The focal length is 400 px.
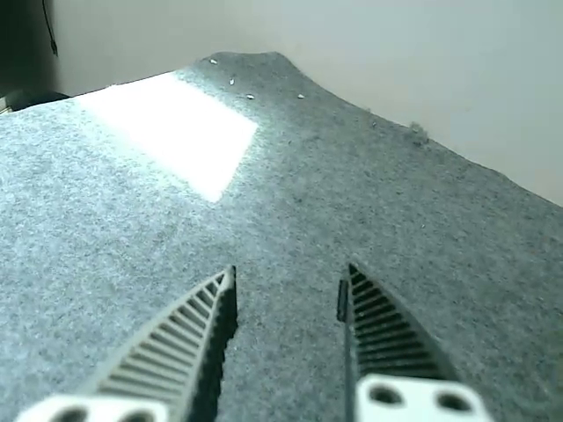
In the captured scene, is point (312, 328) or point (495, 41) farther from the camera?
point (495, 41)

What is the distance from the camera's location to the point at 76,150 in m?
0.31

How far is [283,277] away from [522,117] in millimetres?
270

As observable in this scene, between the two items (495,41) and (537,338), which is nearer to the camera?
(537,338)

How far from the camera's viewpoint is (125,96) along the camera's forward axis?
372 mm

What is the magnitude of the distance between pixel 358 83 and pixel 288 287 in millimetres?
269

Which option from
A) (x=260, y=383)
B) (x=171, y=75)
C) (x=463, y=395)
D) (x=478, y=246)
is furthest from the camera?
(x=171, y=75)

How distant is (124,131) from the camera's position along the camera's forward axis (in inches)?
13.14

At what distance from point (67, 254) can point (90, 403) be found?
194 mm

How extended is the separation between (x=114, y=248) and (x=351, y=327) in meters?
0.19

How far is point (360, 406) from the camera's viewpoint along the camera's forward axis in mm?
73

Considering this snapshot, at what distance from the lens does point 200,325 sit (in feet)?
0.33

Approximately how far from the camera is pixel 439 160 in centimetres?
37.4

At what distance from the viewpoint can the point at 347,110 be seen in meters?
0.42

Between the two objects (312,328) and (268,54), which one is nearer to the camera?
(312,328)

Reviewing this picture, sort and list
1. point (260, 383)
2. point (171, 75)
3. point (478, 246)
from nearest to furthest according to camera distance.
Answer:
point (260, 383) < point (478, 246) < point (171, 75)

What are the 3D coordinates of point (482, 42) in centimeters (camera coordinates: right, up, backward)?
(18.2, 15.5, -35.9)

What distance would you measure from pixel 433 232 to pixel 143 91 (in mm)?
291

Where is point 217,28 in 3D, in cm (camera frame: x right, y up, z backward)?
(-8.8, 25.9, -55.6)

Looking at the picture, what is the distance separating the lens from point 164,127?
0.34 metres

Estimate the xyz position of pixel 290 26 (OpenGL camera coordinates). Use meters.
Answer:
(0.012, 0.219, -0.465)

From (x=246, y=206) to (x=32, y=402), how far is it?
17.0 centimetres

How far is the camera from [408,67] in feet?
1.29
